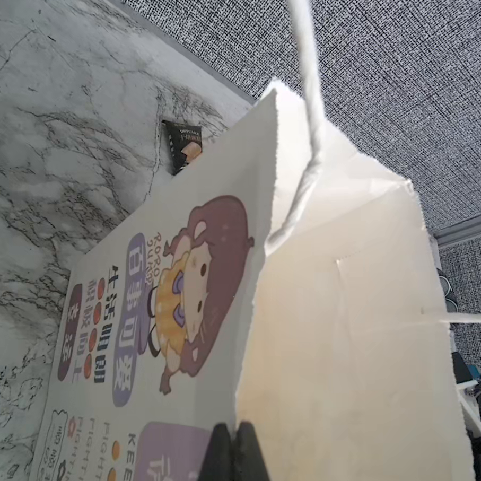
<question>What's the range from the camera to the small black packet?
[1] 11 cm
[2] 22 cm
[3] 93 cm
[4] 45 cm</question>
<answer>[4] 45 cm</answer>
